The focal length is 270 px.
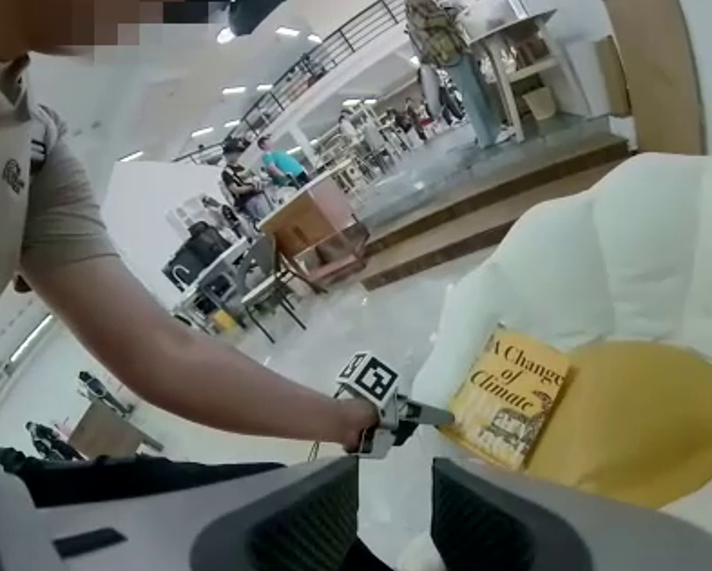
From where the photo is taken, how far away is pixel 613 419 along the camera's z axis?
0.930 feet

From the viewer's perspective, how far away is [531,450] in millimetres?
348

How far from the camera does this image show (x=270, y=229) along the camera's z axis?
2.159 metres

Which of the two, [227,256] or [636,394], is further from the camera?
[227,256]

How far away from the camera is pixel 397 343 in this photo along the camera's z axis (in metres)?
1.218

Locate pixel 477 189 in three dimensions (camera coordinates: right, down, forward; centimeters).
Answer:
(73.5, -62.0, 158.1)

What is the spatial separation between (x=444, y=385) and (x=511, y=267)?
30.2 cm

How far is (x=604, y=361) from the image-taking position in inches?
14.65

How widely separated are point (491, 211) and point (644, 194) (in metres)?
1.169

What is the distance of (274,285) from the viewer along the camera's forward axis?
1.959 meters

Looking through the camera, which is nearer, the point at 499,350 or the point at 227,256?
the point at 499,350

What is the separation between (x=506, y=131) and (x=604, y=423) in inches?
94.23

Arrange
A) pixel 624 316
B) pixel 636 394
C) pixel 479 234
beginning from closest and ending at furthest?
1. pixel 636 394
2. pixel 624 316
3. pixel 479 234

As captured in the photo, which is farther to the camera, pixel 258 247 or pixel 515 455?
pixel 258 247

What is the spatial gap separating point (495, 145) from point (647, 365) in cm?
215.3

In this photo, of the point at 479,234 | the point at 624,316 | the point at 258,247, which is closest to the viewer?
the point at 624,316

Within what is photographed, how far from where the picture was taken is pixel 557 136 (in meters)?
1.446

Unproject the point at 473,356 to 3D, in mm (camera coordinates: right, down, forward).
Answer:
(232, 138, 495)

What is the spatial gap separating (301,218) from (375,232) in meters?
0.559

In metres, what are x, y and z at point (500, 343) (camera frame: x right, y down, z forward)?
(0.278, 0.108, 0.470)

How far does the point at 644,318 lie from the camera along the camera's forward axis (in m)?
0.357

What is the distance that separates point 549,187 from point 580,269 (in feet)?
3.787

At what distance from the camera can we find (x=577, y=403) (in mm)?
350
